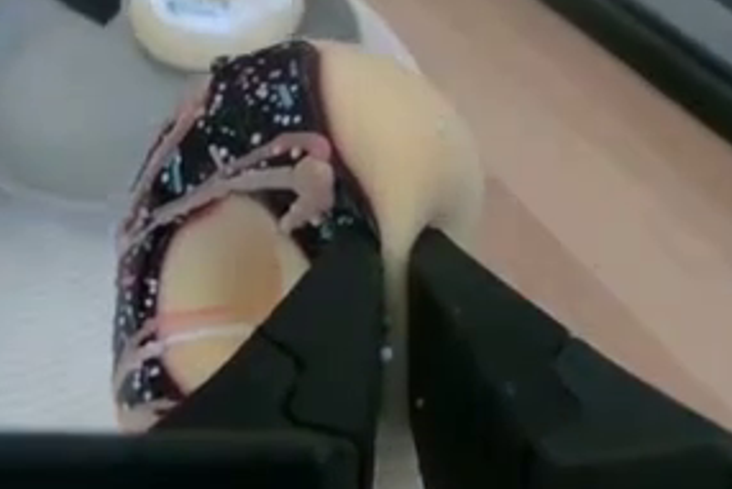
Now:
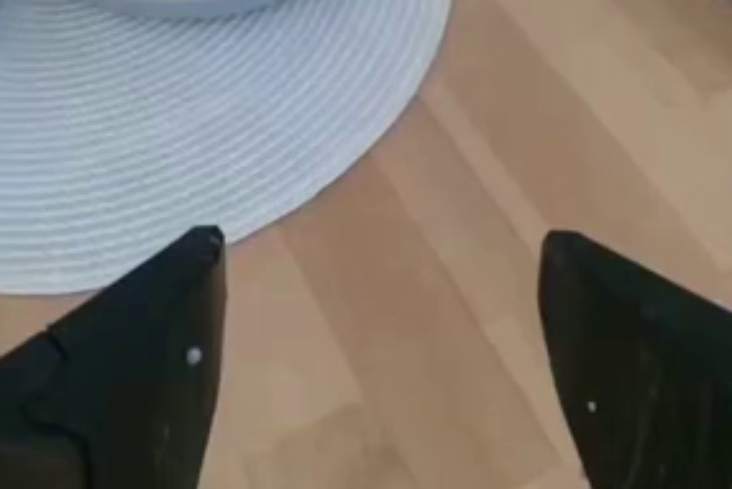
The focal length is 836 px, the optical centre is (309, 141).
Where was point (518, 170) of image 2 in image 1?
hidden
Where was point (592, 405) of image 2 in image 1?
on the gripper
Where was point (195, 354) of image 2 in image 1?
on the gripper
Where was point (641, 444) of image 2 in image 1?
on the gripper
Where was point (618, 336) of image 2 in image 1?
on the gripper
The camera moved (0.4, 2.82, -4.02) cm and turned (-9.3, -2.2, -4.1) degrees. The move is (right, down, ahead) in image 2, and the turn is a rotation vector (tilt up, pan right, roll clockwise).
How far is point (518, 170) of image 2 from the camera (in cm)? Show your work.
In image 1: hidden, so can't triangulate
Estimated depth: about 33.3 cm
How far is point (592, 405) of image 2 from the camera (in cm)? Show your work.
In image 1: it moves with the camera, so can't triangulate
Estimated depth: about 9.1 cm
